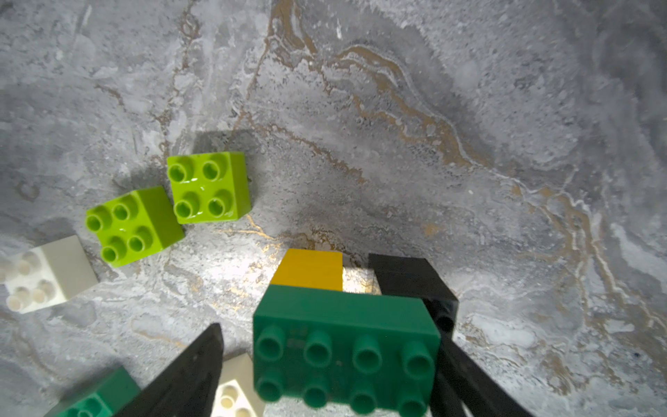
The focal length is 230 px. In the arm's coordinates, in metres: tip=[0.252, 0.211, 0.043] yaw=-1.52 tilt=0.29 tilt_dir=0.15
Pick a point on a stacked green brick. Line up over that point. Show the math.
Stacked green brick: pixel (343, 365)
Going straight down, the gripper lands at: (324, 337)
Error right in the image ≈ 0.006 m
Error up in the image ≈ 0.009 m, after correcting for the viewing angle (in raw pixels, the point is below the landing spot)
Image right, in the arm's axes = (cos(yaw), sin(yaw)) = (cos(-1.52), sin(-1.52)) = (0.051, -0.999)
Image up, in the arm's axes = (-sin(yaw), cos(yaw)) = (0.999, 0.051)
Move = error right × image right + error up × image up = 0.006 × (0.051, -0.999) + 0.009 × (0.999, 0.051) = (0.009, -0.006) m
Target = tip + move = (0.252, 0.211) + (0.009, -0.006) = (0.261, 0.205) m
Distance to move = √(0.009² + (-0.006)²) = 0.011 m
Already lined up (within 0.02 m)? 0.011 < 0.02, so yes
